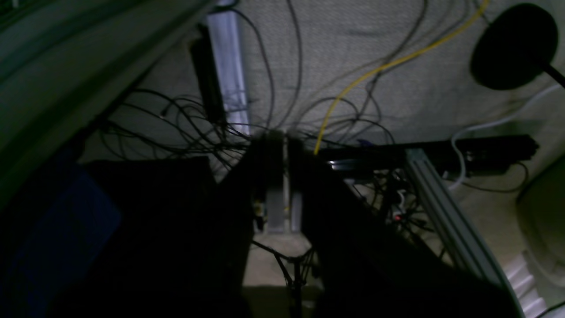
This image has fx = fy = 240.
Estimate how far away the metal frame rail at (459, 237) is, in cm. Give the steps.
True size ~ 7.4 cm
Edges: (445, 246), (474, 228)
Size in pixels = sqrt((474 - 445)**2 + (246 - 228)**2) = 34 px
Distance = focal length * true size / size in pixels = 240 * 7.4 / 34 = 52.2 cm
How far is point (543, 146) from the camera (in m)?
0.750
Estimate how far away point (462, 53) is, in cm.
53.7
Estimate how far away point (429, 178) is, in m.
0.659
